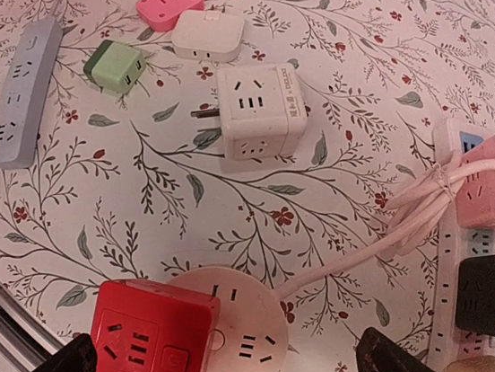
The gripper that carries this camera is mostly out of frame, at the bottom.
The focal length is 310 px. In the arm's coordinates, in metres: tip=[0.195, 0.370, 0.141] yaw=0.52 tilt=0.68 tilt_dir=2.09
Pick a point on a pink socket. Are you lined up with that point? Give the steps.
Pink socket: pixel (160, 8)
Where the gripper would land if it went straight down: (225, 314)
Gap right in the picture ≈ -0.061 m
Gap up in the picture ≈ 0.282 m
Picture right, in the arm's axes = (cos(yaw), sin(yaw)) = (cos(0.52), sin(0.52)) = (0.868, 0.497)
Picture up, in the arm's axes = (-sin(yaw), cos(yaw)) = (-0.497, 0.868)
Move = gap right × picture right + gap up × picture up = -0.061 × (0.868, 0.497) + 0.282 × (-0.497, 0.868) = (-0.193, 0.214) m
Target = tip + move = (0.195, 0.370) + (-0.193, 0.214) = (0.002, 0.584) m
Distance to move = √((-0.193)² + 0.214²) = 0.288 m
Lined up (within 0.02 m)? 0.288 ≥ 0.02, so no
